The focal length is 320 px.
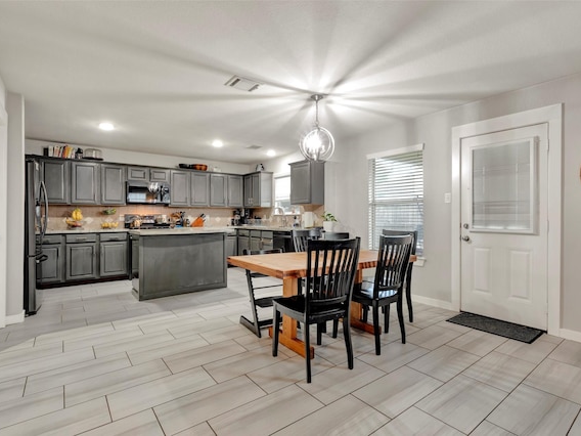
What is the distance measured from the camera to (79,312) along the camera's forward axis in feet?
12.9

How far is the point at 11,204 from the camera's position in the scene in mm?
3486

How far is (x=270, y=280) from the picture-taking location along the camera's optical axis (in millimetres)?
5780

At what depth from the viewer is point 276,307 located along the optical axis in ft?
8.55

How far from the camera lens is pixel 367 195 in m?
5.00

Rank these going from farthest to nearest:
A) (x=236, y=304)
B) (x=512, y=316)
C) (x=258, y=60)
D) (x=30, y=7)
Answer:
(x=236, y=304) > (x=512, y=316) > (x=258, y=60) > (x=30, y=7)

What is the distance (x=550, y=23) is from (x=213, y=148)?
5.30 m

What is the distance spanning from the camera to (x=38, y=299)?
437 centimetres

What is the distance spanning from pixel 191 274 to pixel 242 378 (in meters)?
2.73

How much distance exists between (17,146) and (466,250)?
202 inches

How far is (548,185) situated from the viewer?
3.12 meters

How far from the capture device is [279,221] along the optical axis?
7243 millimetres

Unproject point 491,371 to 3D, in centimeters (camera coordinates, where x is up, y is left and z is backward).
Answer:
(-115, -151, -241)

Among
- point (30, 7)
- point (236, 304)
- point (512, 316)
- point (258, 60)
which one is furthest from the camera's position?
point (236, 304)

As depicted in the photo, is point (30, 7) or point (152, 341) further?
point (152, 341)

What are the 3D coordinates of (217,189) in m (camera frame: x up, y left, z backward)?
(0.64, 1.67, -7.43)

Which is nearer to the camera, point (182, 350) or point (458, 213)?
point (182, 350)

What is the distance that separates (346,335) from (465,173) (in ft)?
8.39

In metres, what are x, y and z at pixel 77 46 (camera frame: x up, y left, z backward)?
(1.34, 1.67, -2.57)

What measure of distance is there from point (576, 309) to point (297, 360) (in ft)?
8.68

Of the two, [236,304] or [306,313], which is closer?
[306,313]

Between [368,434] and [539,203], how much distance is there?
9.40 feet

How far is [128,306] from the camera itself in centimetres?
417
